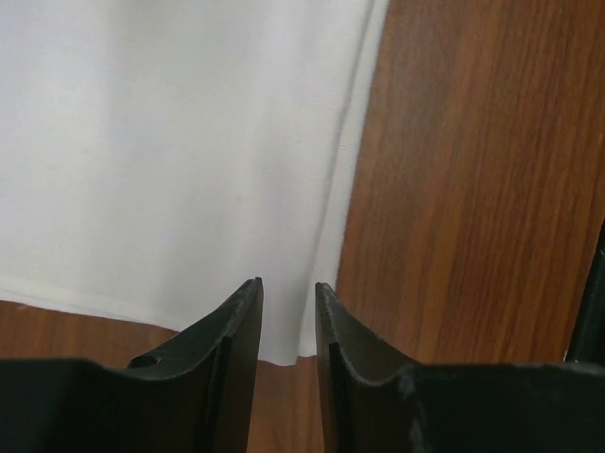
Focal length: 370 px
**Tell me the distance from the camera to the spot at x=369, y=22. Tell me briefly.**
That's 177 millimeters.

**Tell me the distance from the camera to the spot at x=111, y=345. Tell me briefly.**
That's 192 millimeters.

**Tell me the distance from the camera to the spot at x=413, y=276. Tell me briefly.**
That's 199 millimeters.

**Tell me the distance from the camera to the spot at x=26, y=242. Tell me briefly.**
That's 181 millimeters.

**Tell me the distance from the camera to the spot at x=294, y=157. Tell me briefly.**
That's 181 millimeters.

